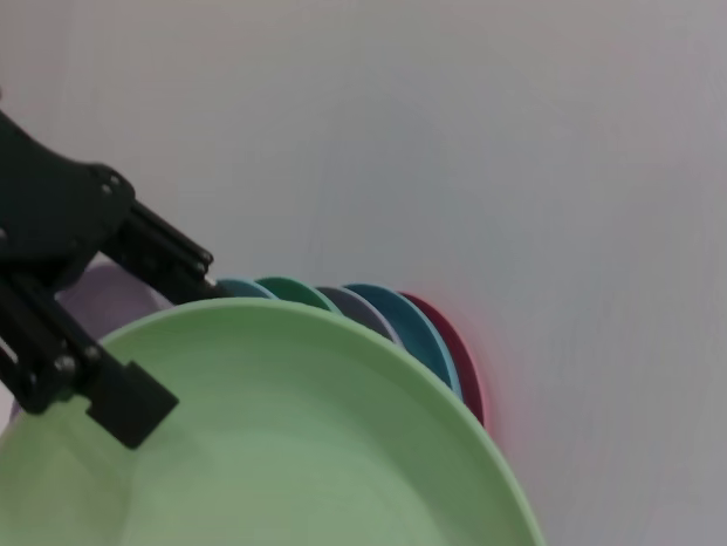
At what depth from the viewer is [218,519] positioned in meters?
0.257

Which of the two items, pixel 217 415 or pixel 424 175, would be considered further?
pixel 424 175

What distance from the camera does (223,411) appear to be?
0.861 ft

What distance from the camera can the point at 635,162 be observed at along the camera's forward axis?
15.65 inches

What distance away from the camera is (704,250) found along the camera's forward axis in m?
0.375

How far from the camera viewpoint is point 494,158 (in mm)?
463

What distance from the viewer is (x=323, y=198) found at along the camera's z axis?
57.5 centimetres

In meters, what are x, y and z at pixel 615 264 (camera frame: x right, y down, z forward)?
(0.144, -0.005, 0.406)

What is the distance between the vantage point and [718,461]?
369 millimetres

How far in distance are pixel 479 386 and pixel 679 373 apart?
0.126 meters

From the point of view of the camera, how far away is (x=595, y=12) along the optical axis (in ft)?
1.333

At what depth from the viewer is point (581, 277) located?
42.0 centimetres

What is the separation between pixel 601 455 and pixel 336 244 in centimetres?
25.6

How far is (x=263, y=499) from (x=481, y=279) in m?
0.252

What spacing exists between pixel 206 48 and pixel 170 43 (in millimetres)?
47

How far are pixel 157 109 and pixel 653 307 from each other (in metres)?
0.494

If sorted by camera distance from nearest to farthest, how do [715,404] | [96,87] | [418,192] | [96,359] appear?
[96,359], [715,404], [418,192], [96,87]

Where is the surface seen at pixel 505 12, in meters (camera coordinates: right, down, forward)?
(0.089, -0.164, 0.450)

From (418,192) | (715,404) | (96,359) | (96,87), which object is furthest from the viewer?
(96,87)

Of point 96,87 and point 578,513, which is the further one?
point 96,87

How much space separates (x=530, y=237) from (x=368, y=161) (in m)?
0.155

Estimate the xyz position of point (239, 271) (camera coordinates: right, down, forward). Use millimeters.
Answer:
(-110, -2, 631)

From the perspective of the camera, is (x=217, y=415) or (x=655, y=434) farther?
(x=655, y=434)
